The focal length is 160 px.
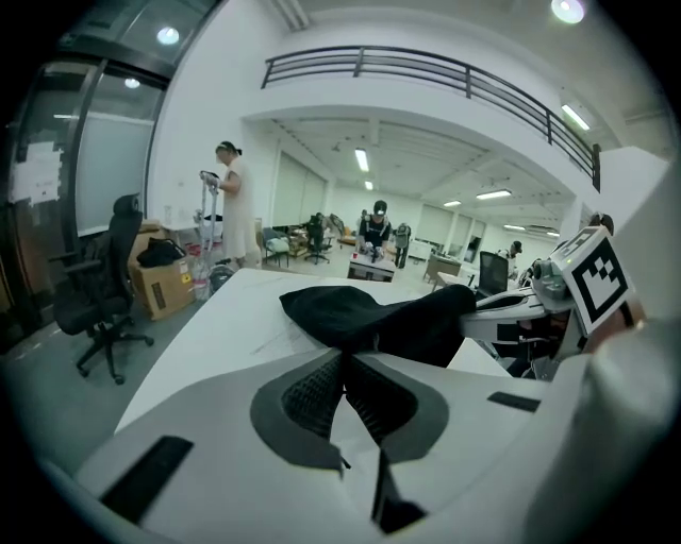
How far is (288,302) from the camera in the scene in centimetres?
36.6

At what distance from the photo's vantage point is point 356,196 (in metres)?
5.593

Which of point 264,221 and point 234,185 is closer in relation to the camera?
point 234,185

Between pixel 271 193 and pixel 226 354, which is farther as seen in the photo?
pixel 271 193

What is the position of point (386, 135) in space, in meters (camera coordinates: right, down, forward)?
(0.780, -2.417, 2.351)

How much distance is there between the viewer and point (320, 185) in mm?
5511

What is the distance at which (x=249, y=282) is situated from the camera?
0.457 meters

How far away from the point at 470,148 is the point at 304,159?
12.398ft

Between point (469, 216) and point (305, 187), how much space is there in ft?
18.534

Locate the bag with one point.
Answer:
(372,313)

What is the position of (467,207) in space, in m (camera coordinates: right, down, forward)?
(4.343, -2.163, 4.611)

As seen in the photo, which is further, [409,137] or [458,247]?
[458,247]

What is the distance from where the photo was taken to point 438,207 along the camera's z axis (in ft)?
16.415

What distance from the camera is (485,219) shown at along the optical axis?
446.8cm

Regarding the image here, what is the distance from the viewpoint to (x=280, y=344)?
0.884ft

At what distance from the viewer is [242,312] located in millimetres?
323

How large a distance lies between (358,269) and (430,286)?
264.4 cm

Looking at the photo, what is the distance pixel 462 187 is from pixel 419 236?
2.204 meters
